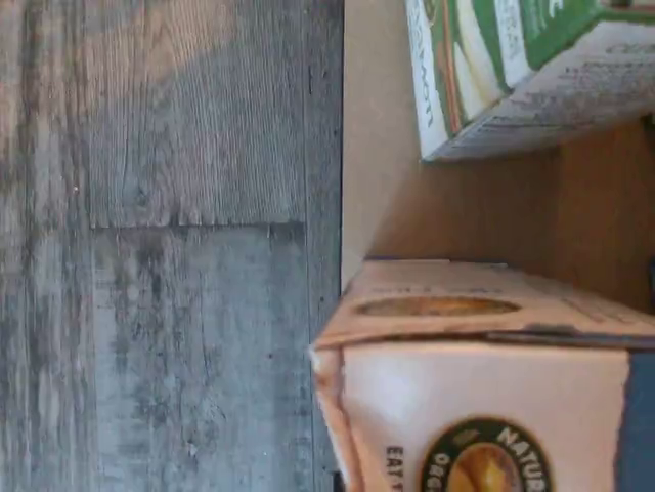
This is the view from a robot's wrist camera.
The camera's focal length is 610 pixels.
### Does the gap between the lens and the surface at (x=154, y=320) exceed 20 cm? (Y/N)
Y

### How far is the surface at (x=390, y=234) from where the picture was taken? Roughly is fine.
29 cm

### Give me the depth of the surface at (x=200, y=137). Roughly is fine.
37 cm

